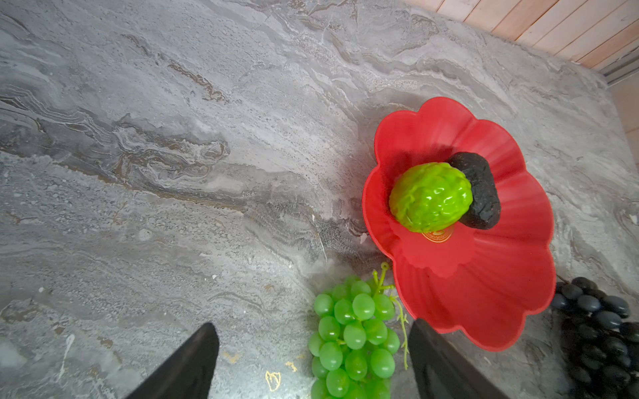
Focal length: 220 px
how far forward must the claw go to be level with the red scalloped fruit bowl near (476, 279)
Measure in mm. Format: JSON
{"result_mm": 140}

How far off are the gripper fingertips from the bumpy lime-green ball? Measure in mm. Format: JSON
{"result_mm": 178}

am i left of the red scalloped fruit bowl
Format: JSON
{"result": true}

